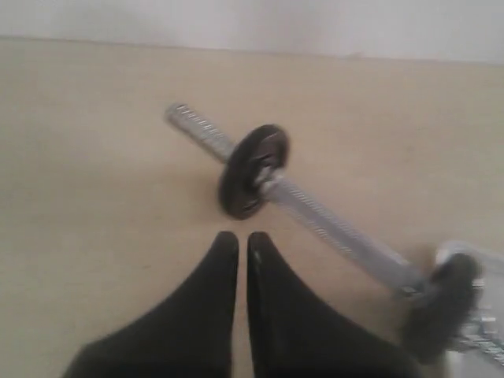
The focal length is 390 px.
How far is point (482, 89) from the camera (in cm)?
55.2
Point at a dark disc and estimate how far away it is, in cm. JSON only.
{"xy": [263, 150], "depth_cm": 28.3}
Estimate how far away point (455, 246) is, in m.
0.378
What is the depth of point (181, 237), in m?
0.337
